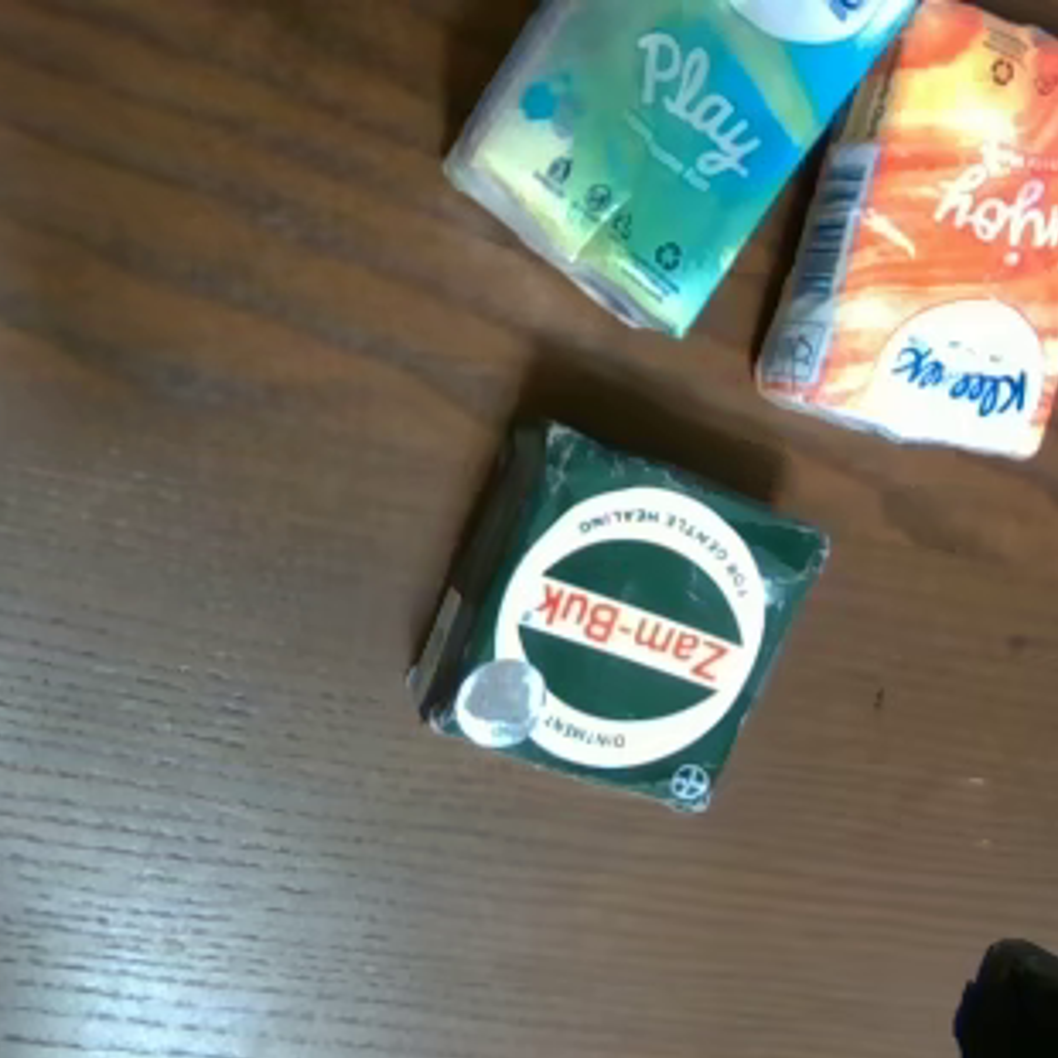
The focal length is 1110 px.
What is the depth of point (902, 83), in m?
0.195
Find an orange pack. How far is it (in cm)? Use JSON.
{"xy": [981, 158], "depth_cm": 20.0}
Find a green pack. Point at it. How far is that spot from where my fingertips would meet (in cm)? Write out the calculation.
Where the fingertips would meet: at (406, 1009), depth ≈ 9.5 cm
Green pack: at (633, 578), depth ≈ 20.6 cm
Ahead = object depth - fingertip depth = 20.6 - 9.5 = 11.1 cm
Right of the fingertips ≈ 4.1 cm
Down from the fingertips ≈ -4.1 cm
Total distance = sqrt(ahead^2 + right^2 + down^2) = sqrt(11.1^2 + 4.1^2 + (-4.1)^2) = 12.5 cm
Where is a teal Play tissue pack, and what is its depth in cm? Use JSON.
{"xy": [663, 100], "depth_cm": 18.1}
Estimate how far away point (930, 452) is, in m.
0.246
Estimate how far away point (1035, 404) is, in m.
0.212
